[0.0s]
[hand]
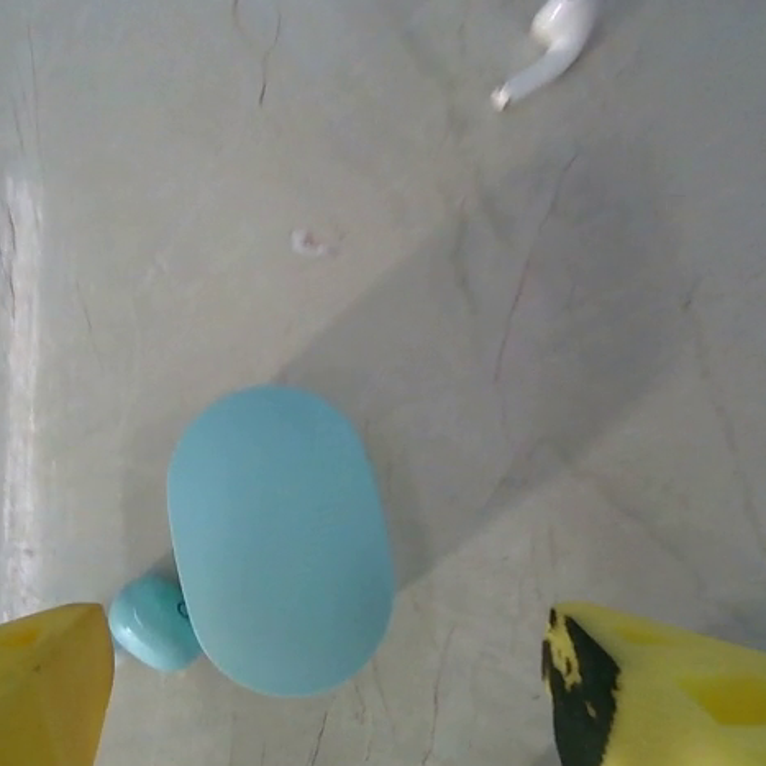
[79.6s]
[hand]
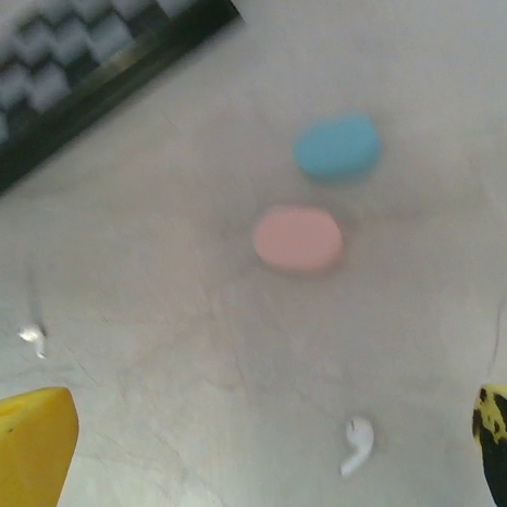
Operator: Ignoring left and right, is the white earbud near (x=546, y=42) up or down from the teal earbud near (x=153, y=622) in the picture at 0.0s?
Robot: Up.
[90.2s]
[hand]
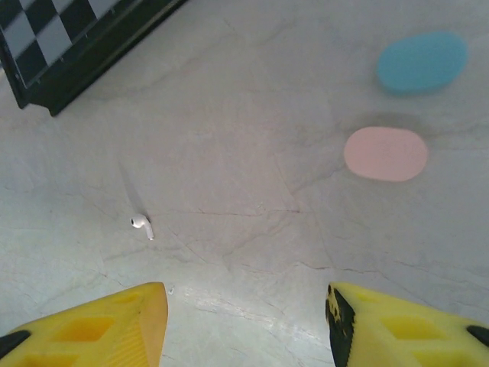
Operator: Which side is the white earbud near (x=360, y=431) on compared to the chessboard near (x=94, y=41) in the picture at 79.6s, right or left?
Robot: Right.
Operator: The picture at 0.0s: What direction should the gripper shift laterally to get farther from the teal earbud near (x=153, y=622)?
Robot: Right.
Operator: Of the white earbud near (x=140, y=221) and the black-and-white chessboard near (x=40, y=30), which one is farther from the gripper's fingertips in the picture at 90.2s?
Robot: The black-and-white chessboard.
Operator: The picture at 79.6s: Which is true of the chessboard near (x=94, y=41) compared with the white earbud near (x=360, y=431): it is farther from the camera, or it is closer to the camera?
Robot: Farther.
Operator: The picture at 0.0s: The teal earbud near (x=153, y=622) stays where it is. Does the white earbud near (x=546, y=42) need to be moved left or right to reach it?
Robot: Left.
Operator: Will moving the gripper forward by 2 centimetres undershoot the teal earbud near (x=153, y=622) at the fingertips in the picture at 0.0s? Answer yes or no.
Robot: Yes.
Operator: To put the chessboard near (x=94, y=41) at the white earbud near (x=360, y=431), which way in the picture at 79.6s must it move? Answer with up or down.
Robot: Down.
